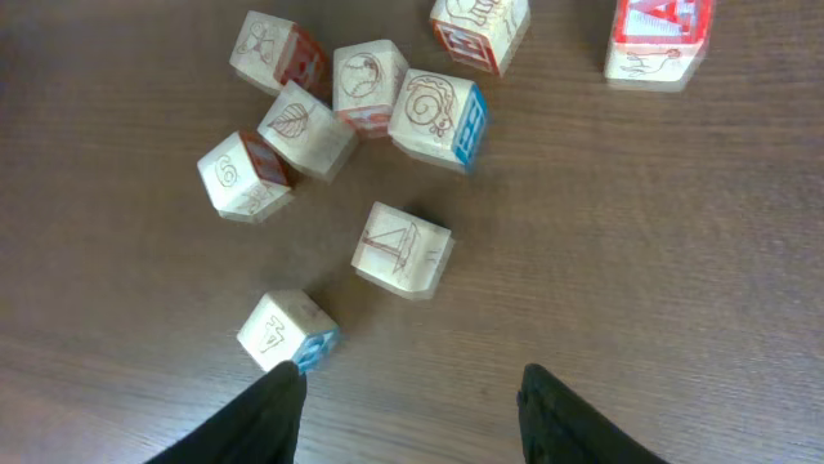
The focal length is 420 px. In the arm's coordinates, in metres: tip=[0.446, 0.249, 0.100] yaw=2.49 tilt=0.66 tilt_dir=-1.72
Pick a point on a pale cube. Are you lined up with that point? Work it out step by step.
Pale cube: at (290, 333)
Where the gripper would land if it went straight down: (488, 336)
Offset right in the image ≈ -0.085 m
Offset up in the image ≈ 0.002 m
Image right, in the arm's axes = (cos(yaw), sin(yaw)) = (cos(2.49), sin(2.49)) = (-0.795, 0.606)
Image up, in the arm's axes = (-sin(yaw), cos(yaw)) = (-0.606, -0.795)
Move = offset right * image right + offset up * image up = -0.085 * (-0.795, 0.606) + 0.002 * (-0.606, -0.795) = (0.066, -0.053) m
Goal = tip + move = (0.446, 0.249) + (0.066, -0.053) = (0.512, 0.196) m
Length of the move = sqrt(0.066^2 + (-0.053)^2) = 0.085 m
Lined up (within 0.02 m)? 0.085 >= 0.02, so no
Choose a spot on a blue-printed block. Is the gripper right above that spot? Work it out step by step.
Blue-printed block: at (473, 121)
Where the gripper would land if it went straight down: (488, 336)
Offset right in the image ≈ -0.002 m
Offset up in the image ≈ 0.095 m
Image right, in the arm's axes = (cos(yaw), sin(yaw)) = (cos(2.49), sin(2.49)) = (-0.795, 0.606)
Image up, in the arm's axes = (-sin(yaw), cos(yaw)) = (-0.606, -0.795)
Move = offset right * image right + offset up * image up = -0.002 * (-0.795, 0.606) + 0.095 * (-0.606, -0.795) = (-0.056, -0.077) m
Goal = tip + move = (0.446, 0.249) + (-0.056, -0.077) = (0.390, 0.172) m
Length of the move = sqrt((-0.056)^2 + (-0.077)^2) = 0.095 m
Lined up (within 0.02 m)? 0.095 >= 0.02, so no
